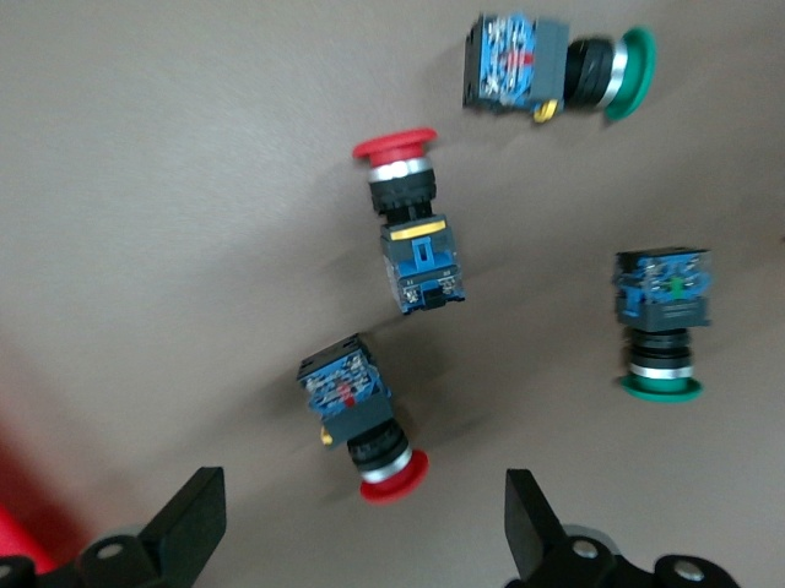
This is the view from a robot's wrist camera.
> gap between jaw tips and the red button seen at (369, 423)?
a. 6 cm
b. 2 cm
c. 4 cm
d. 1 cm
a.
